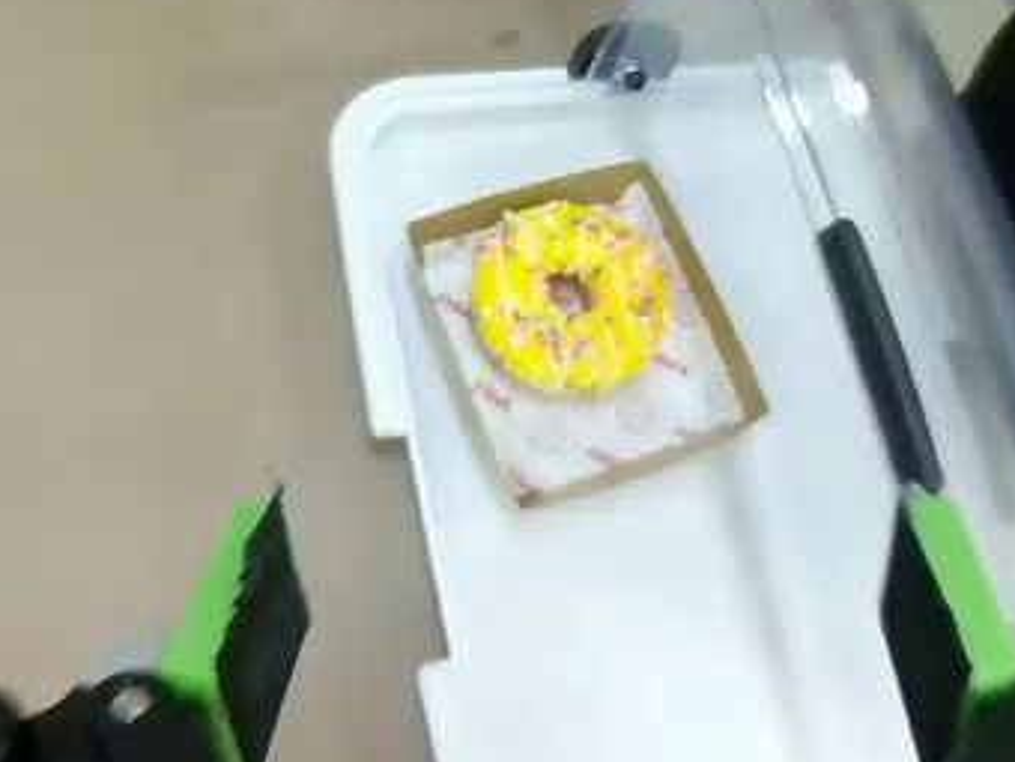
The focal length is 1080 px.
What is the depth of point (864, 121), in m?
0.396
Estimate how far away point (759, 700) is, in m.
0.448
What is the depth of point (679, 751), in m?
0.430
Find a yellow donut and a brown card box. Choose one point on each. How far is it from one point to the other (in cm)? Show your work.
Yellow donut: at (571, 285), depth ≈ 50.4 cm
Brown card box: at (598, 183), depth ≈ 53.2 cm
Gap in the image plane ≈ 5.0 cm
Depth gap = 53.2 - 50.4 = 2.8 cm
Straight-line distance = √(gap in the image plane² + depth gap²) = √(5.0² + 2.8²) = 5.7 cm
